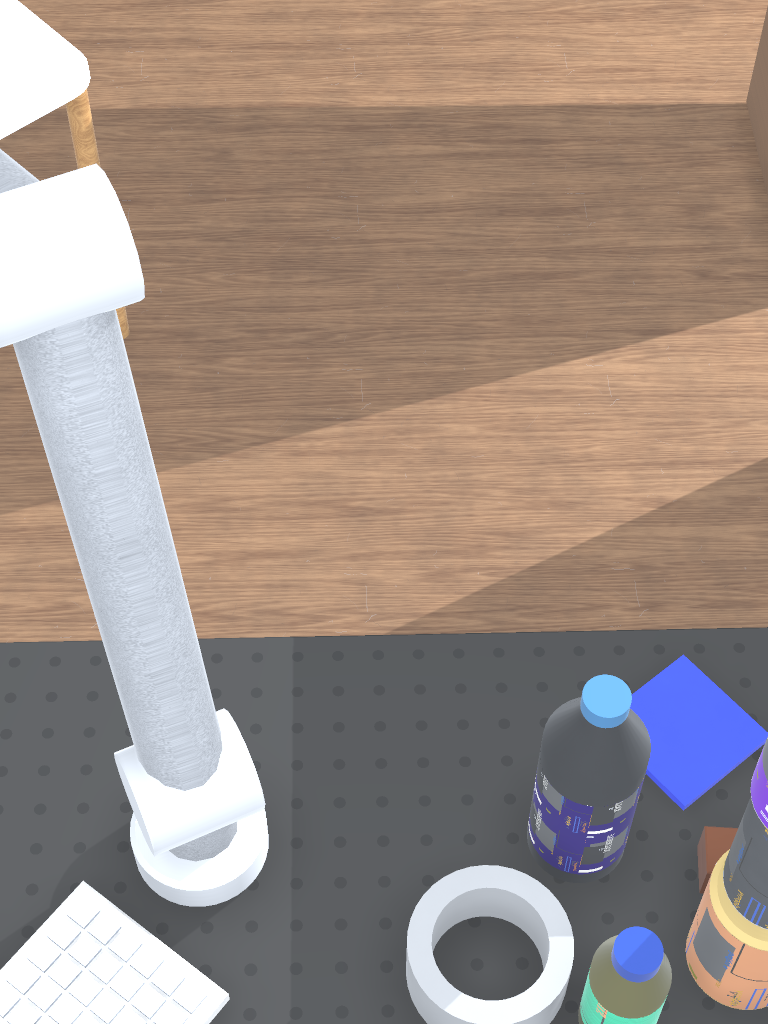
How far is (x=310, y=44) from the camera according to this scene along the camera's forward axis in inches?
107.35

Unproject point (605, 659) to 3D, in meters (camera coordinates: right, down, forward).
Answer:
(0.166, 0.111, 1.280)

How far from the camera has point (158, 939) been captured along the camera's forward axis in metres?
1.138

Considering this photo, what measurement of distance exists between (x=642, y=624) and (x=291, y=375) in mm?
595

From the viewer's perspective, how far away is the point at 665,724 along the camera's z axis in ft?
4.067

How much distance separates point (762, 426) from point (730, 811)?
1144mm

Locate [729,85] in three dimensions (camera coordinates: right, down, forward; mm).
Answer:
(541, -668, 2672)

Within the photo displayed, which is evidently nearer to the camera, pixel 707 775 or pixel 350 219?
pixel 707 775

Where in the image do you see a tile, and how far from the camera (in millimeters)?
[693, 731], 1236 millimeters

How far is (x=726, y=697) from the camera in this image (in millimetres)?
1253

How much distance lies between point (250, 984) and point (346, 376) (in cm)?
128.9

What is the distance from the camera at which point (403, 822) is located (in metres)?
1.202

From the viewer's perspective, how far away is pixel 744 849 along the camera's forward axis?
99.9 centimetres

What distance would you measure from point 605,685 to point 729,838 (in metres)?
0.194

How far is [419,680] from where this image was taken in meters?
1.269

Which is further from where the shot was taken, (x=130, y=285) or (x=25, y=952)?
(x=25, y=952)

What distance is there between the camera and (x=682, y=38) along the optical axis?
2.738 m
